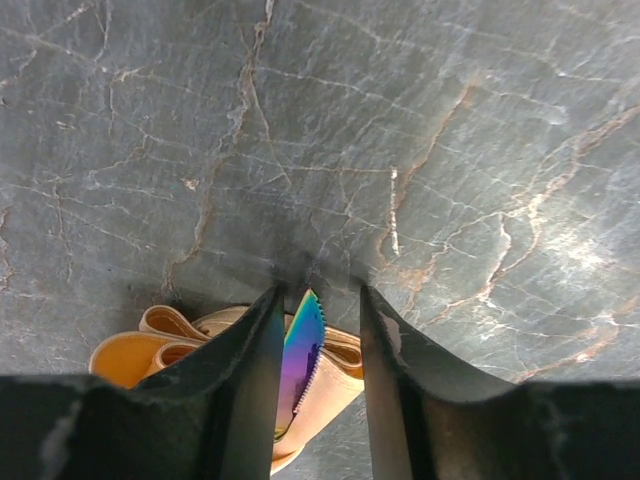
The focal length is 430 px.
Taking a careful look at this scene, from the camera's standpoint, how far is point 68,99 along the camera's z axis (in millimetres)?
104

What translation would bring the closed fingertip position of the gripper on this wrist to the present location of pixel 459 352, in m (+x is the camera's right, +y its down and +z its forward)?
(0.057, 0.027, 0.028)

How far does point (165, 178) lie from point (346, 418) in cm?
15.9

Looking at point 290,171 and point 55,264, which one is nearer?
point 290,171

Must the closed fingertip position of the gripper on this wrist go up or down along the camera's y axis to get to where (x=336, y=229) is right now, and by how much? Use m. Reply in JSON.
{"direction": "up", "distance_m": 0.022}

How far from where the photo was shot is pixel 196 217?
5.09 inches

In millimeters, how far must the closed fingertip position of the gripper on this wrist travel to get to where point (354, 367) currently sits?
34

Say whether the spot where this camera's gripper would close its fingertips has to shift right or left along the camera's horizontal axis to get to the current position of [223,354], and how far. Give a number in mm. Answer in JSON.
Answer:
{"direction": "left", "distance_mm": 20}

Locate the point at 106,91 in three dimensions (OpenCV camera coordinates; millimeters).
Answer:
(-51, -35, 103)

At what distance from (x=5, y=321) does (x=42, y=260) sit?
0.05m

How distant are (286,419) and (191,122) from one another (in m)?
0.13

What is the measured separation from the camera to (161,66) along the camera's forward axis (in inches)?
3.87

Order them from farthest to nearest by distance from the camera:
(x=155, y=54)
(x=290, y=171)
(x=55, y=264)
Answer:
(x=55, y=264) → (x=290, y=171) → (x=155, y=54)

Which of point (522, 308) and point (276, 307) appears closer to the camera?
point (276, 307)

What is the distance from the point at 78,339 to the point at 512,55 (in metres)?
0.18

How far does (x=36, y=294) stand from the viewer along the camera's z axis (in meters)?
0.16

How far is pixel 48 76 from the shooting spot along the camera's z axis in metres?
0.10

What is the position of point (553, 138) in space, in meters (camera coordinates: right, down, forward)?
(0.059, -0.026, 0.109)

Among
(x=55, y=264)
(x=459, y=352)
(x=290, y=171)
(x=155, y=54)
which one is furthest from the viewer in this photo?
(x=459, y=352)

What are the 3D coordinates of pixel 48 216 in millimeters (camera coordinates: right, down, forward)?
(-82, -7, 130)

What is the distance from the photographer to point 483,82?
9.9cm

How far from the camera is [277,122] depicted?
107 millimetres

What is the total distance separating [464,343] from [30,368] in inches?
7.42

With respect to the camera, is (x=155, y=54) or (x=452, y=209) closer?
(x=155, y=54)

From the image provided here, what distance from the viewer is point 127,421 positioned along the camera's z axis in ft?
0.13

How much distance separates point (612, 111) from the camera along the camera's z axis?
10.3 cm
